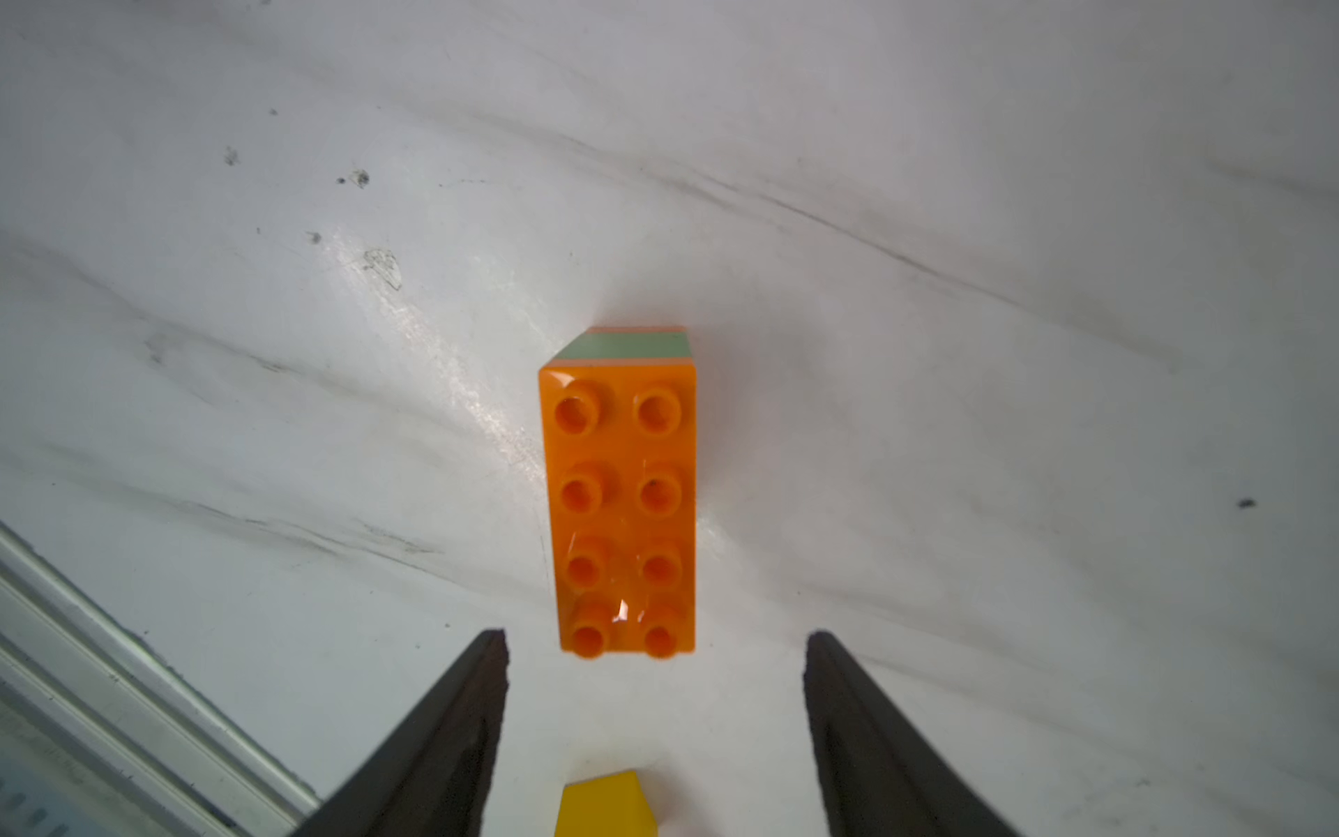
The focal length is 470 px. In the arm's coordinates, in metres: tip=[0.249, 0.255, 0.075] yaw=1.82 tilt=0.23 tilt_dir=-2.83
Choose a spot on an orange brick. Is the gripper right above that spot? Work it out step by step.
Orange brick: at (621, 381)
Where the gripper would land: (657, 643)
Gap right in the picture ≈ -0.007 m
Gap up in the picture ≈ 0.053 m
Picture right, in the arm's axes = (cos(yaw), sin(yaw)) = (cos(1.82), sin(1.82)) = (-0.247, 0.969)
Picture up, in the arm's axes = (-sin(yaw), cos(yaw)) = (-0.969, -0.247)
Move = gap right × picture right + gap up × picture up = -0.007 × (-0.247, 0.969) + 0.053 × (-0.969, -0.247) = (-0.050, -0.020) m
Goal = tip + move = (0.249, 0.255) + (-0.050, -0.020) = (0.199, 0.235) m
Length of the move = √((-0.050)² + (-0.020)²) = 0.054 m
Lined up (within 0.02 m)? 0.054 ≥ 0.02, so no
